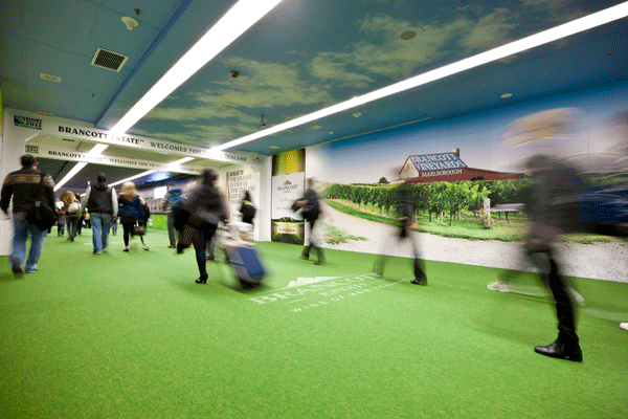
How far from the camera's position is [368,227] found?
327 inches

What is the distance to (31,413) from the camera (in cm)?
125

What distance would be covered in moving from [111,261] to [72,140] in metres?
7.50

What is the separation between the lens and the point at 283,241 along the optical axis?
36.5 feet

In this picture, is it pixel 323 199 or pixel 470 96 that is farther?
pixel 323 199

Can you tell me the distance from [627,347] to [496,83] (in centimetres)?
456

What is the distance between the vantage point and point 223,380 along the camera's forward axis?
5.11 feet

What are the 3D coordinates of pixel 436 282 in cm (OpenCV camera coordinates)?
(193, 114, 429)

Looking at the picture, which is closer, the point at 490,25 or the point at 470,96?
the point at 490,25

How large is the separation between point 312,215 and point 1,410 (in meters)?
4.74

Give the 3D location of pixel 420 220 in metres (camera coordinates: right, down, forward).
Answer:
(2.79, 0.29, 7.19)

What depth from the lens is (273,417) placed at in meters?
1.27

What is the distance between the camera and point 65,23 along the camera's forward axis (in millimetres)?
3820

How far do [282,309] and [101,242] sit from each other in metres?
5.89

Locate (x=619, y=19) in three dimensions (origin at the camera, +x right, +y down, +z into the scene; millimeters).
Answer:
(3815, -2376, 3430)

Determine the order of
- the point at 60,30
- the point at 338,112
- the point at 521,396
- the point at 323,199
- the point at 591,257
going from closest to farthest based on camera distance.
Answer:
the point at 521,396
the point at 60,30
the point at 591,257
the point at 338,112
the point at 323,199

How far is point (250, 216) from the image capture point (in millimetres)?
5781

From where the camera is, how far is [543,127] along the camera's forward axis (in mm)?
1869

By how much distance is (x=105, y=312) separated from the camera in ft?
8.56

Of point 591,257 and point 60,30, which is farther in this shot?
point 591,257

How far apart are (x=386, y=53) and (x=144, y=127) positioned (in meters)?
7.16

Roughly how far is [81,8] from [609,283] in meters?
8.89

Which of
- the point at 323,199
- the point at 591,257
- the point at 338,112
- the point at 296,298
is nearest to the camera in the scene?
the point at 296,298
